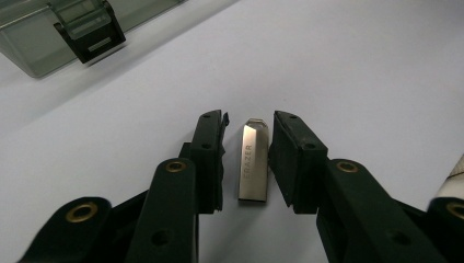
estimated width of the small silver USB stick = 1 centimetre.
the small silver USB stick depth from viewpoint = 11 centimetres.
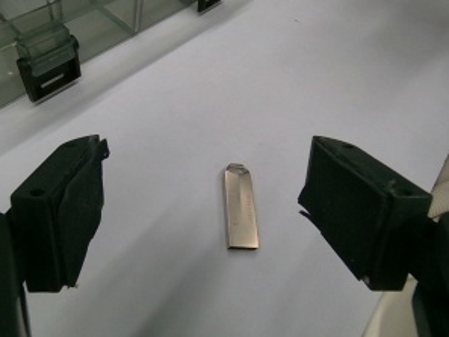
the white table sheet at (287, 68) depth from viewpoint = 20 centimetres.
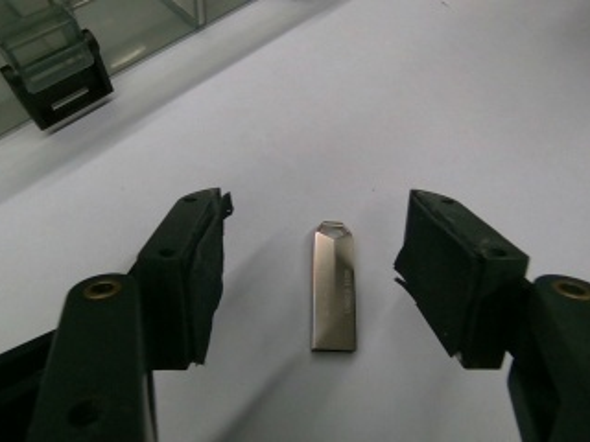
the silver USB stick depth from viewpoint = 12 centimetres.
